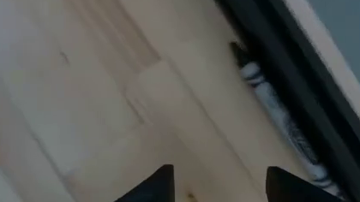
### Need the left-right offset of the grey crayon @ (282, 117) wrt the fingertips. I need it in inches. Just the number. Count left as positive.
-1.2

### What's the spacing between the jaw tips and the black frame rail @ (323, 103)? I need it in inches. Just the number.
2.2

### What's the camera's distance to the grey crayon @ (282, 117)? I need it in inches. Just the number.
5.3

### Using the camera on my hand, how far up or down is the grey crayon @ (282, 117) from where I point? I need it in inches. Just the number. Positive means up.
0.6

